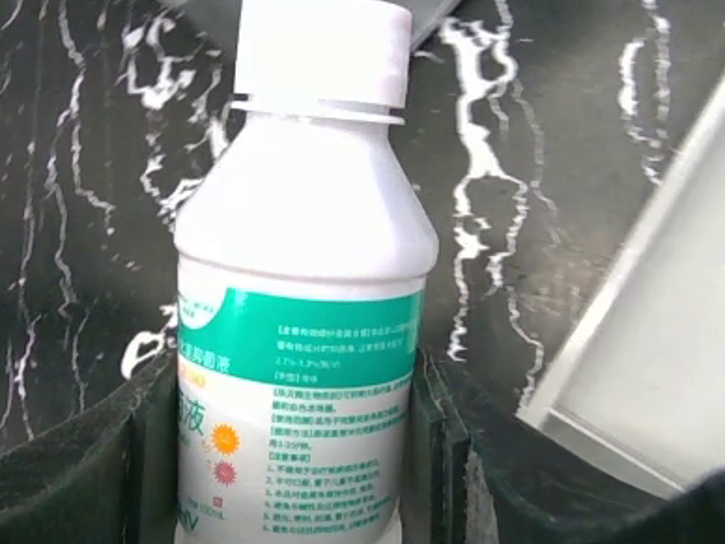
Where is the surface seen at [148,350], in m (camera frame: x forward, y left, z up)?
(0.286, 0.084, -0.031)

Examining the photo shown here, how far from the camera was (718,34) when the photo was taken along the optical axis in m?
0.242

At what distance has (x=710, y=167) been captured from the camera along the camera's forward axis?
9.29 inches

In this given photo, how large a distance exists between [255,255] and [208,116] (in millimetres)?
200

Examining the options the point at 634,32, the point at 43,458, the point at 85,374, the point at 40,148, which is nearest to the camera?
the point at 43,458

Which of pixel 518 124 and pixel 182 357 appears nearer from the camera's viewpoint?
pixel 182 357

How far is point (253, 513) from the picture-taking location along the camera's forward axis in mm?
115

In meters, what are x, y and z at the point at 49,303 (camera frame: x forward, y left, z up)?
(0.303, 0.131, -0.013)

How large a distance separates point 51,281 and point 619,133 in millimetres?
229

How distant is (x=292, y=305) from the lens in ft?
0.356

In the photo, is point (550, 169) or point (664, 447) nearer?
point (664, 447)

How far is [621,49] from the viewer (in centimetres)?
25.0

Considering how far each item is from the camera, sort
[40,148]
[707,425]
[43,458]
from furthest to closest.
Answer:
1. [40,148]
2. [707,425]
3. [43,458]

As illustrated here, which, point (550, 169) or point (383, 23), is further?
point (550, 169)

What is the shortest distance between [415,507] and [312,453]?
0.087 feet

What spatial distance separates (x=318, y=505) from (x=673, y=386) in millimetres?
154

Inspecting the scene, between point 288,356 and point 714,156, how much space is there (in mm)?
183

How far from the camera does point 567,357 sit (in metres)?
0.207

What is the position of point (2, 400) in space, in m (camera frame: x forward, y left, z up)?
(0.303, 0.151, -0.054)

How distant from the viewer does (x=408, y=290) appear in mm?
118

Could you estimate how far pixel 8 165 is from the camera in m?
0.319

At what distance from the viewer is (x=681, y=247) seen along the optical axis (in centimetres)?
23.5

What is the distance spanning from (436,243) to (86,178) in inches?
8.87
